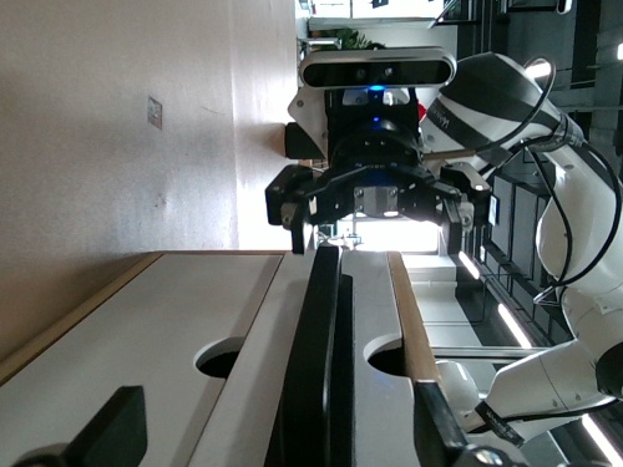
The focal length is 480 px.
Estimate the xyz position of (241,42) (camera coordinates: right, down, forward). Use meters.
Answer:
(-0.108, -0.292, 0.727)

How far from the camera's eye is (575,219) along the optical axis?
0.525m

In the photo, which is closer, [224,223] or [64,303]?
[64,303]

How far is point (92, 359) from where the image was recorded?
0.787 ft

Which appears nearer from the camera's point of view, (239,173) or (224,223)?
(224,223)

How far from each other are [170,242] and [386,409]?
0.308 m

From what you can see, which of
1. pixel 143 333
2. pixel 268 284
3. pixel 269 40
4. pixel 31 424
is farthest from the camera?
pixel 269 40

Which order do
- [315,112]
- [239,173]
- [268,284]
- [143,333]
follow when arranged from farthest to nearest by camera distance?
[239,173]
[315,112]
[268,284]
[143,333]

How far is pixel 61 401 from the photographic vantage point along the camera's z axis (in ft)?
0.679

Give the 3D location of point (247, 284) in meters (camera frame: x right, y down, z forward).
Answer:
(-0.043, 0.034, 0.329)

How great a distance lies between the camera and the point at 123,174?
14.02 inches

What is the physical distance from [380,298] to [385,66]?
0.149 meters

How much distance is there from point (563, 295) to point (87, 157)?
0.606 m

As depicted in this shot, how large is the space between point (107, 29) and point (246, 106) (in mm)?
435

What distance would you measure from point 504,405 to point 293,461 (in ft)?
2.322

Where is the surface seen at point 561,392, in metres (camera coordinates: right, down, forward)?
(0.350, 0.223, 0.680)

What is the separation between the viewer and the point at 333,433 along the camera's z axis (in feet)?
0.554

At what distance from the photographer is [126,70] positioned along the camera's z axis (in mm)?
356

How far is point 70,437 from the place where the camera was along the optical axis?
0.185 metres

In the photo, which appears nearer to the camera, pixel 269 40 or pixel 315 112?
pixel 315 112

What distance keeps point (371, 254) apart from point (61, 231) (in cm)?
21.5

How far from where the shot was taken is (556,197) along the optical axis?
53.6 cm

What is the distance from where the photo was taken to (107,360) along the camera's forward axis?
0.781 ft
